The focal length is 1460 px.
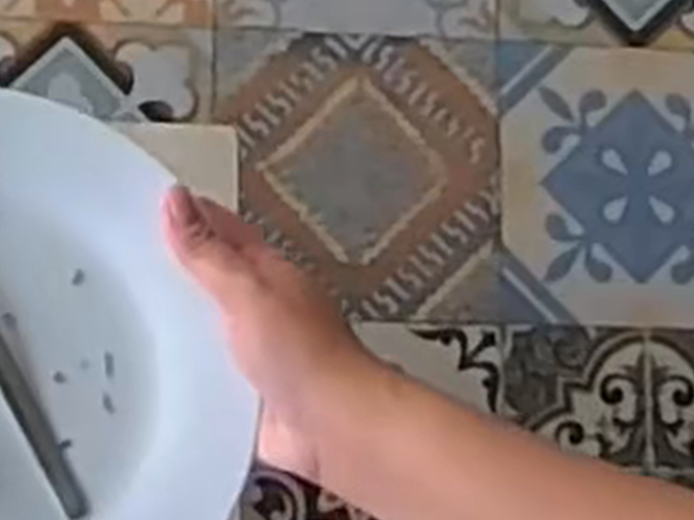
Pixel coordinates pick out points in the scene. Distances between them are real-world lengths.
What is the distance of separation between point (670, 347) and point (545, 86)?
0.302m

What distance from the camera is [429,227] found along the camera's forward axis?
152.6cm

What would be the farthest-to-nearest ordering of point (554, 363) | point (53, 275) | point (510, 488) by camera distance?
point (554, 363) > point (53, 275) > point (510, 488)

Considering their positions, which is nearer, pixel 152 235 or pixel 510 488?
pixel 510 488

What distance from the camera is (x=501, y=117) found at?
1558 millimetres

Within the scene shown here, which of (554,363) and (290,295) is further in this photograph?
(554,363)

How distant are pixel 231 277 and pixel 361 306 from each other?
37.02 inches

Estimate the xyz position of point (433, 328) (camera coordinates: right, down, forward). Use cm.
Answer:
(8.8, 7.0, 150.5)

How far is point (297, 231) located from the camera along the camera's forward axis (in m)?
1.482

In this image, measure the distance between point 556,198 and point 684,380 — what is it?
230mm

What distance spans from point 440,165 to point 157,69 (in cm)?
31.0

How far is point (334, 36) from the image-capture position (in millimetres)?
1527

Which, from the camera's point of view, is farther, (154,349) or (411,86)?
(411,86)

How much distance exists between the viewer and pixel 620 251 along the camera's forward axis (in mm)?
1556

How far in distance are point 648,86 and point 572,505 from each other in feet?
3.765

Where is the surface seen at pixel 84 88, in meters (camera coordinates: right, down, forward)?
(-0.268, -0.175, 1.476)

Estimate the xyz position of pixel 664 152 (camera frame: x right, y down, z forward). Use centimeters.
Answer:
(33.2, -11.2, 158.0)

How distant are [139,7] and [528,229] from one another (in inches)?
18.27

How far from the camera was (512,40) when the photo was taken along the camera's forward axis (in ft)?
5.140

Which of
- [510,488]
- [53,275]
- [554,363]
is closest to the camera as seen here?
[510,488]

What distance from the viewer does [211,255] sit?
56.3 centimetres

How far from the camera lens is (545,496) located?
507mm

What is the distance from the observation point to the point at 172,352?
1.910 feet
